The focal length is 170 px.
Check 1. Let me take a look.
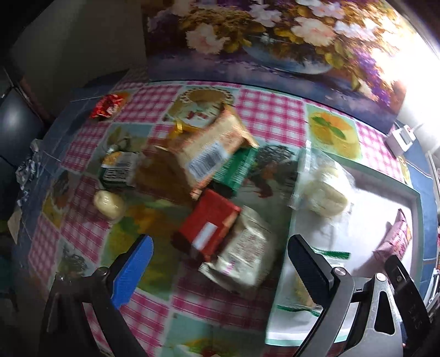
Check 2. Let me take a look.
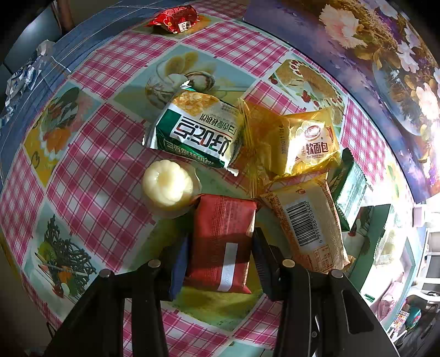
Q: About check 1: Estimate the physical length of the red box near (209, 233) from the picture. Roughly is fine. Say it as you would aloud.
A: Seven centimetres.
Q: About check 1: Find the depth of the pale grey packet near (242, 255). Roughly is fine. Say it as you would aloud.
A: Fifteen centimetres.
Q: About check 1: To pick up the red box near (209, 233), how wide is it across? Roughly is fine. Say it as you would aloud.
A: Four centimetres.
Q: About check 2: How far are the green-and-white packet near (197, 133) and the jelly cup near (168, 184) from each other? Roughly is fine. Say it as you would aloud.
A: Four centimetres.
